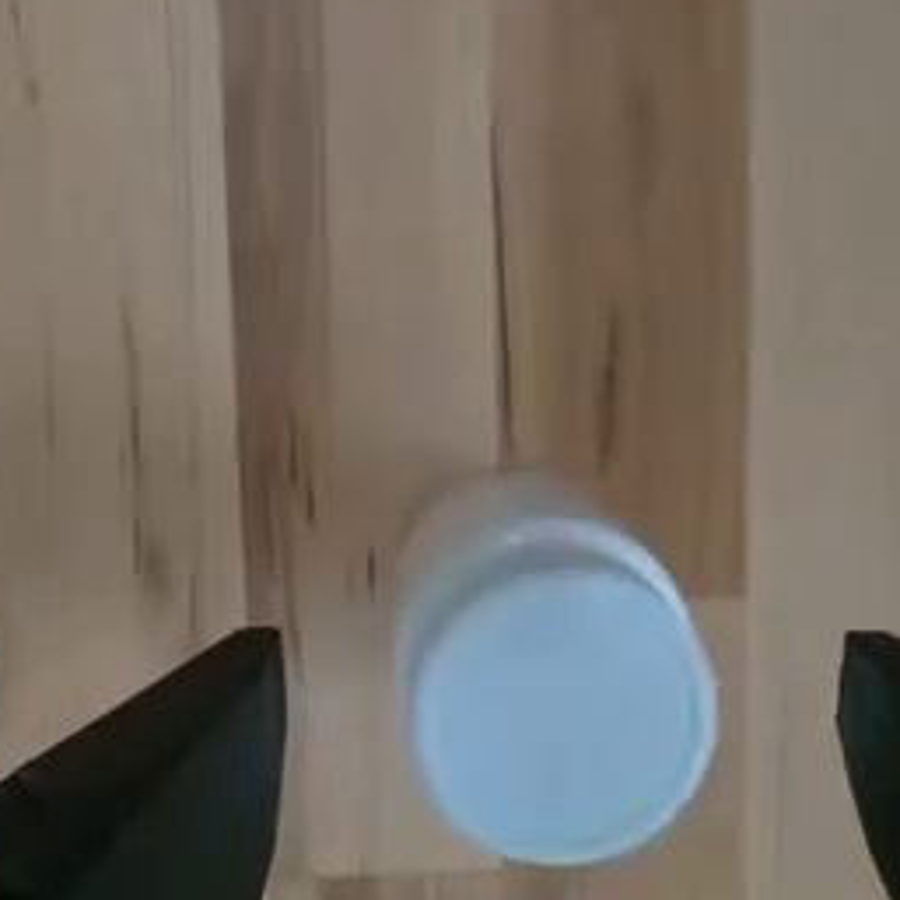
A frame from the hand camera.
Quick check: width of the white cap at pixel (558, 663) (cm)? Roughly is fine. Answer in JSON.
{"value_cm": 3}

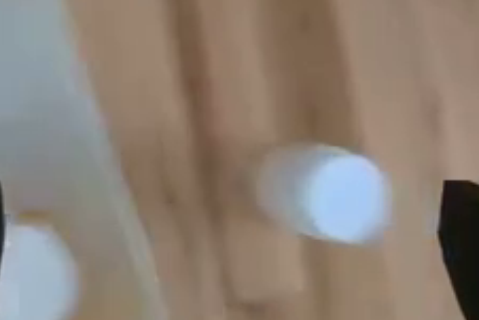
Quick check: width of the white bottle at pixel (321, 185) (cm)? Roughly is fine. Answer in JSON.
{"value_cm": 3}

